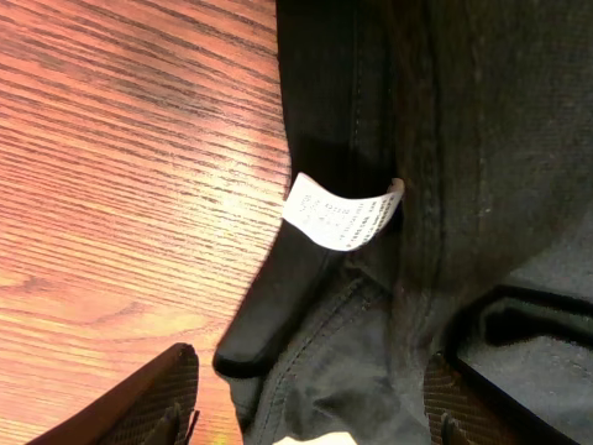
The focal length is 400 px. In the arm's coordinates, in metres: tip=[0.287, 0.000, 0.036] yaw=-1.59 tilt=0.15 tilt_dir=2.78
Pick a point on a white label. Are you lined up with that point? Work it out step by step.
White label: pixel (341, 221)
Going straight down, the gripper lands at: (318, 251)
Offset right in the picture ≈ 0.007 m
Offset up in the picture ≈ 0.018 m
Picture right, in the arm's axes = (cos(yaw), sin(yaw)) = (cos(-1.59), sin(-1.59)) = (-0.019, -1.000)
Picture up, in the arm's axes = (-sin(yaw), cos(yaw)) = (1.000, -0.019)
Move = offset right × picture right + offset up × picture up = 0.007 × (-0.019, -1.000) + 0.018 × (1.000, -0.019) = (0.018, -0.007) m
New position = tip + move = (0.287, 0.000) + (0.018, -0.007) = (0.305, -0.007) m
Distance to move = √(0.018² + (-0.007)²) = 0.019 m
Lined up (within 0.02 m)? 0.019 < 0.02, so yes
